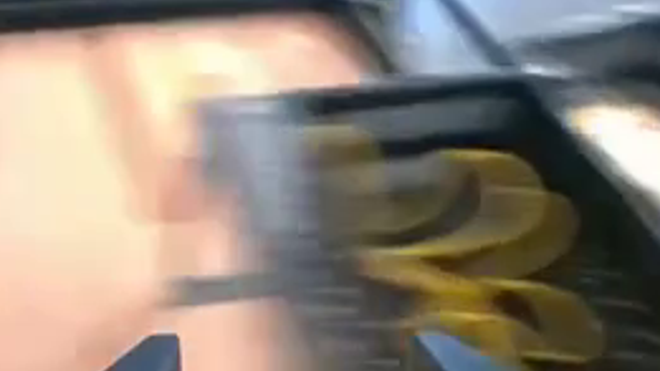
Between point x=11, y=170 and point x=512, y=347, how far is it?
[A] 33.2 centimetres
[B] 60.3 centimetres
[A]
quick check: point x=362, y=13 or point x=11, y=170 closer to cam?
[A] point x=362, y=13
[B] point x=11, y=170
[B]
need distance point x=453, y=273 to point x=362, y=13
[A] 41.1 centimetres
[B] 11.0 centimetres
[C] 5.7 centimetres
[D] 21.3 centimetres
[A]
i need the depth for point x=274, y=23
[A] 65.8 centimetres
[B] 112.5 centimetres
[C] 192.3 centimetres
[A]
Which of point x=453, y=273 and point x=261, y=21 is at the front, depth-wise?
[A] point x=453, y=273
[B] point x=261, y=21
[A]
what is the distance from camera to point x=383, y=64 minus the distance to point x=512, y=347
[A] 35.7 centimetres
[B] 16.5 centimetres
[A]
